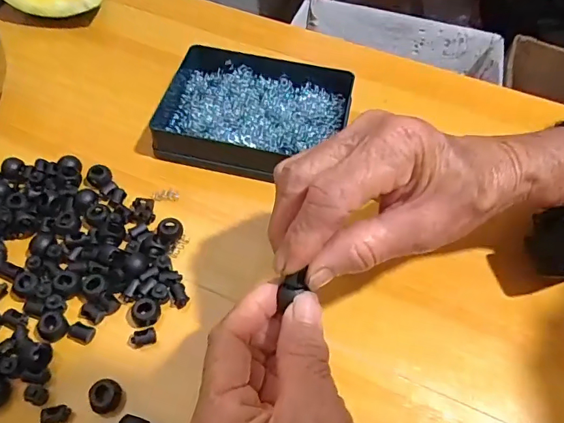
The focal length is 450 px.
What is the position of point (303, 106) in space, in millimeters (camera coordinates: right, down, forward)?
(18, -87, 377)

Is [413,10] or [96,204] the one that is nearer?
[96,204]

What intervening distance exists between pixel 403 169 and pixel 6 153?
0.317 meters

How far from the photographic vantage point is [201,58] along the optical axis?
39.6 cm

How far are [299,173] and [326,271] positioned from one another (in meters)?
0.049

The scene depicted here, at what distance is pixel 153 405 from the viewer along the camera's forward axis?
0.257 meters

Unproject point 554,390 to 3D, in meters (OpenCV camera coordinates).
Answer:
(0.163, 0.108, 0.277)

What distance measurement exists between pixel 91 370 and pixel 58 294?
0.168ft

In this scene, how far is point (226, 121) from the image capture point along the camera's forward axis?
361 millimetres

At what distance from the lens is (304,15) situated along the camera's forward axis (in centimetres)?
93.0

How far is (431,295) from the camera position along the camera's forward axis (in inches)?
12.00

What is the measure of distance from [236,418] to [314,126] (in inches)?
9.63

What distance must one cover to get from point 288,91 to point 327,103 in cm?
3.6

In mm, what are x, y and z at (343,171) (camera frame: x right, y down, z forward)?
(26, -17, 197)

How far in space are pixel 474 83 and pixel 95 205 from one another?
35.7cm

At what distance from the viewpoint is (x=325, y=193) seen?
19.5 cm

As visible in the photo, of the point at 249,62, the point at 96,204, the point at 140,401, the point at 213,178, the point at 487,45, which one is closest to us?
the point at 140,401

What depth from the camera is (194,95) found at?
15.12 inches

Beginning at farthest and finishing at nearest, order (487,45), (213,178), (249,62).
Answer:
1. (487,45)
2. (249,62)
3. (213,178)

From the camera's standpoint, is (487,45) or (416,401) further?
(487,45)

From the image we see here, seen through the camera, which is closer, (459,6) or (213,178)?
(213,178)

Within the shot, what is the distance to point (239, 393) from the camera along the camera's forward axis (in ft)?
0.617

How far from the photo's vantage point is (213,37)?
0.451 metres
